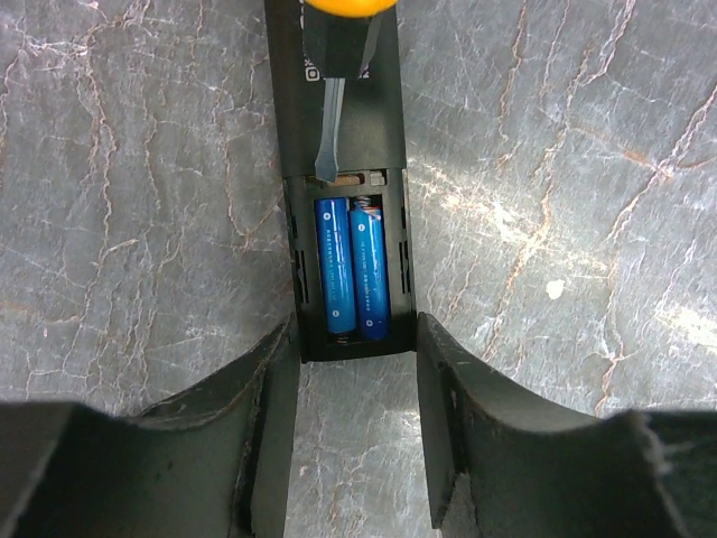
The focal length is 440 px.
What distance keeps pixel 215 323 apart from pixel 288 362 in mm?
44

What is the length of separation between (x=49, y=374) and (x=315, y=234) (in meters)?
0.105

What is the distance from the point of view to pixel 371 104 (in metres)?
0.131

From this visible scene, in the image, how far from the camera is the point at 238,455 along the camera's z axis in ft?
0.236

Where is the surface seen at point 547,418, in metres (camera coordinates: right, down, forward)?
(0.028, 0.023, 0.067)

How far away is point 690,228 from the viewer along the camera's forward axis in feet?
0.511

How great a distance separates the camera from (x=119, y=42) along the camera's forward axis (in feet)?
0.455

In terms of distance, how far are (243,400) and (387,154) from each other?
0.085 m

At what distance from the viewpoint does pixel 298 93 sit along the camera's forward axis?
12.9 cm

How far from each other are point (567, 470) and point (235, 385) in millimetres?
63

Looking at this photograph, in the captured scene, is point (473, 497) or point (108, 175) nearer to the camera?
point (473, 497)

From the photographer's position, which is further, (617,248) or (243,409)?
(617,248)

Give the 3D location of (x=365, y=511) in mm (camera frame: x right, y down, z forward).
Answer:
(0, 90, 162)

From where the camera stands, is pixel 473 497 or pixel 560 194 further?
pixel 560 194

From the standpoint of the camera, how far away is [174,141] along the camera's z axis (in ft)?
0.470

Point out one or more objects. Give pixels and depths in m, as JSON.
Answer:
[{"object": "black remote", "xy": [381, 135], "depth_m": 0.132}]

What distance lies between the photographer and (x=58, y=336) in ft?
0.487

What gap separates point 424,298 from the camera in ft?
0.504
